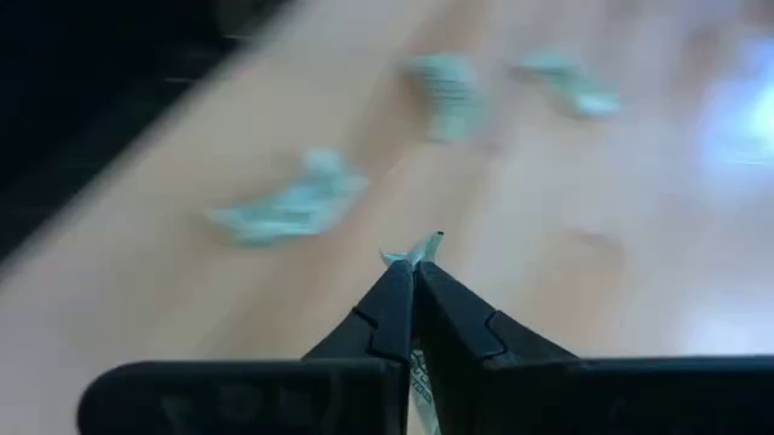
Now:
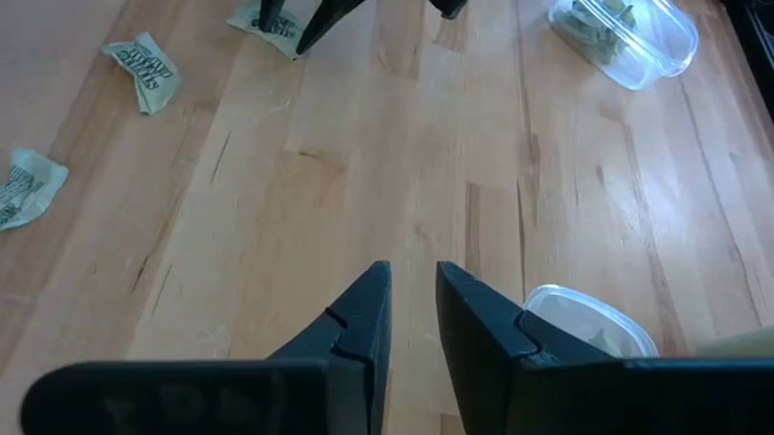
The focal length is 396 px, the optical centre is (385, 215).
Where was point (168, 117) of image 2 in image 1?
[459, 153]
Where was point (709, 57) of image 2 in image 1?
out of view
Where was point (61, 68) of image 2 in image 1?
[369, 72]
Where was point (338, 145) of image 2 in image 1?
[625, 238]
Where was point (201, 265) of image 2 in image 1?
hidden
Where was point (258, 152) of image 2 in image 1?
[543, 221]
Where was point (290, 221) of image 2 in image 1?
[570, 318]
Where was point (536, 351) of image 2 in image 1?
on the gripper
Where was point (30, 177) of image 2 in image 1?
[328, 182]
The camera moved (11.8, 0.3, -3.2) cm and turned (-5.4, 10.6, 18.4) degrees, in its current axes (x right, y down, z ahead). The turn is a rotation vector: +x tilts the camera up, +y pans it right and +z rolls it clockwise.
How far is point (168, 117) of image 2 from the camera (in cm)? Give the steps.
In image 1: (459, 153)
Lens distortion: small
With the camera's turn undone = (459, 153) rotated by (5.4, -10.6, -18.4) degrees = (357, 107)
Shift in x = 357 - 168 = 189 px
Pixels from centre = 357 - 385 = -28 px
Depth = (focal length · move right - pixels from centre · move ahead) / shift = (396 · 11.8 - (-28) · (-3.2)) / 189 = (4672.8 - 89.6) / 189 = 4583.2 / 189 = 24.2 cm
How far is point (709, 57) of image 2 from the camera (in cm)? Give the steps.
In image 1: out of view, so can't triangulate
Depth by eye ≈ 48.0 cm
